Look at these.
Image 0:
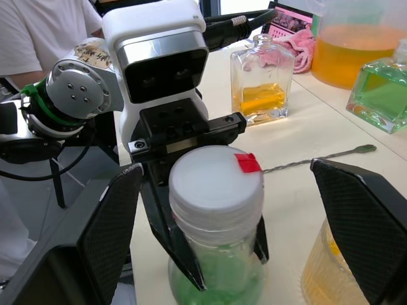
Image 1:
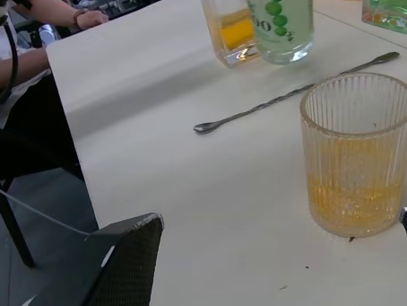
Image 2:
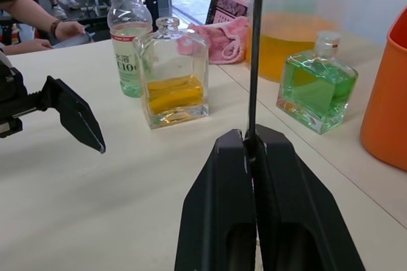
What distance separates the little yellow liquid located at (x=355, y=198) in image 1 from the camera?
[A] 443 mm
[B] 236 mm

[B]

